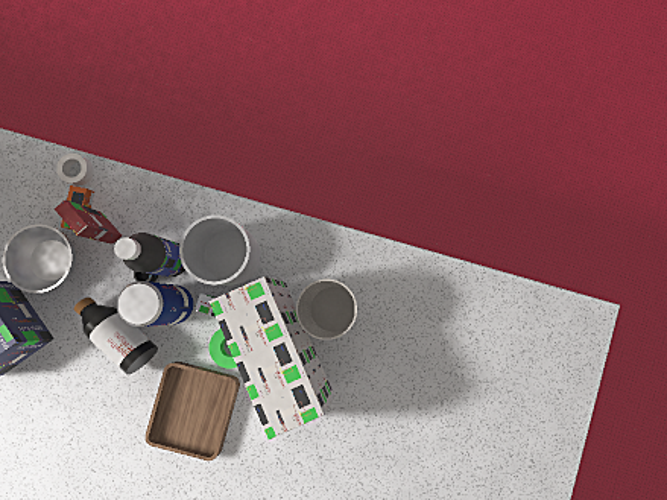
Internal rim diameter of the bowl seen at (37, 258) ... 103 millimetres
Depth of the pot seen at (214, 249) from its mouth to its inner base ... 80 millimetres
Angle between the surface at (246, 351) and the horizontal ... 0°
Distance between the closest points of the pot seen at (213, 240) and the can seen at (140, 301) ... 40 millimetres
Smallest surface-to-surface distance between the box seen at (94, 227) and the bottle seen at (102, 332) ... 92 millimetres
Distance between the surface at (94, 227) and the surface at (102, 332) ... 162 millimetres
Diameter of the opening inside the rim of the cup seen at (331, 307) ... 84 millimetres
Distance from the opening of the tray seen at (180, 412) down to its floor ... 16 millimetres
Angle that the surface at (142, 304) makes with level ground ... 0°
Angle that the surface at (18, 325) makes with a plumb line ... 0°
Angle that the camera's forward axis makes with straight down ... 9°
